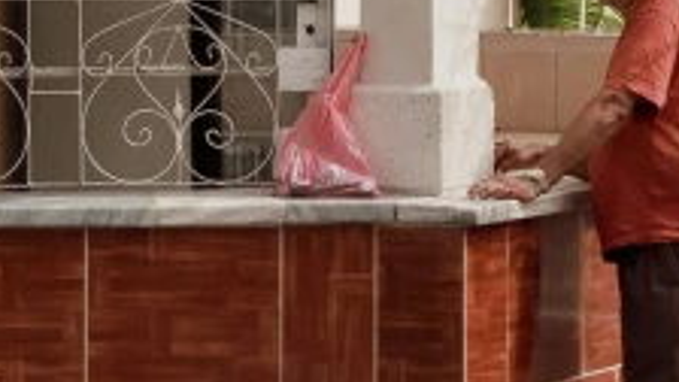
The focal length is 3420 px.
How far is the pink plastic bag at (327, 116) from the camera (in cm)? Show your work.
Endpoints: (359, 36), (371, 196)
True size ≈ 39.1 cm
Size in the image = sqrt((371 - 359)^2 + (196 - 36)^2) = 160 px
Distance = focal length * true size / size in the image = 3420 * 39.1 / 160 = 835.8 cm
